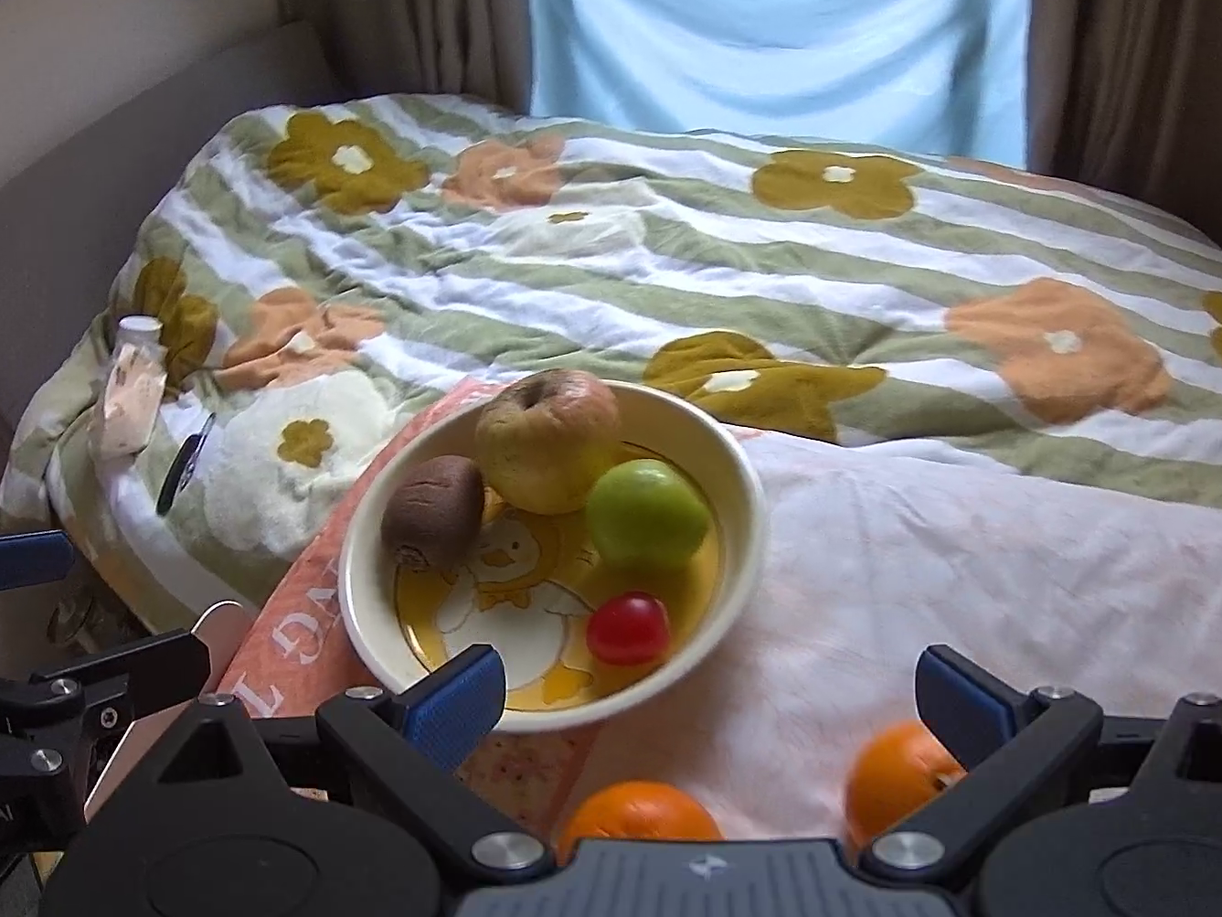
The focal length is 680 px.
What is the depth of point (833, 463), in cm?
36.6
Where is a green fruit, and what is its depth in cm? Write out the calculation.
Pixel: (648, 517)
Endpoints: (586, 514), (709, 514)
Size in pixels = 709 - 586 = 123 px
Actual size ≈ 5.3 cm
Distance from the camera = focal length · actual size / size in pixels = 680 · 5.3 / 123 = 29.3 cm
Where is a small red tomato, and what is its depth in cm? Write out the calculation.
Pixel: (628, 629)
Endpoints: (585, 636), (668, 622)
Size in pixels = √((668 - 585)² + (636 - 622)²) = 84 px
Actual size ≈ 3.5 cm
Distance from the camera = focal length · actual size / size in pixels = 680 · 3.5 / 84 = 28.3 cm
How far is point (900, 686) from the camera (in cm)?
27.2
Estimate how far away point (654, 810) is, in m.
0.206
